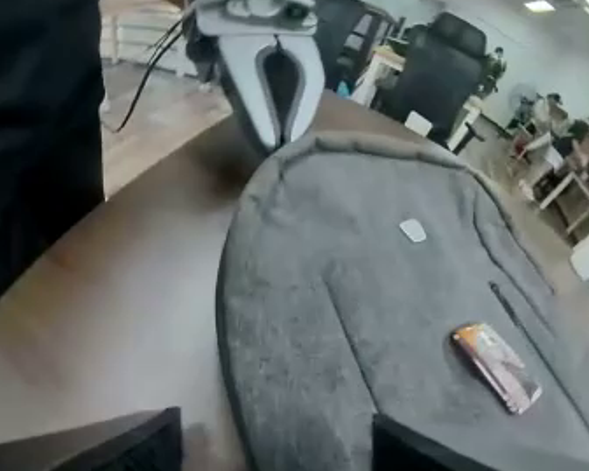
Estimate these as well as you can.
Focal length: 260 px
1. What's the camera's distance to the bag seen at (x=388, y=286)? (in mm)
177 mm.
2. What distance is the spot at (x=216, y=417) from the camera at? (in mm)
113 mm.
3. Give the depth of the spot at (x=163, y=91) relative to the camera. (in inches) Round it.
79 in.
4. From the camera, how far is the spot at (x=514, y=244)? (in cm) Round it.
26 cm.
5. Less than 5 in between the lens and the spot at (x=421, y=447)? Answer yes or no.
Yes.
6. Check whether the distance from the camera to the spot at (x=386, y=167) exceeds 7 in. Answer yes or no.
Yes.
